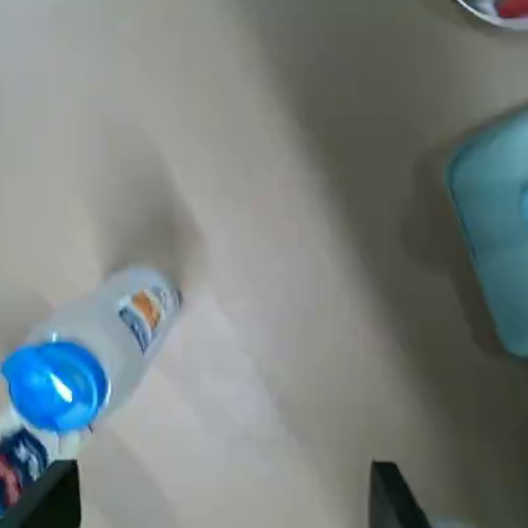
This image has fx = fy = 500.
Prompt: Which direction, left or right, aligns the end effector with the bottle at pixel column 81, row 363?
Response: Left.

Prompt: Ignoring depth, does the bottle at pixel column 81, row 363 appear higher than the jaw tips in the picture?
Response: Yes.

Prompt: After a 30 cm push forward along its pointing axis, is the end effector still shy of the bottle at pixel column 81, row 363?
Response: No.

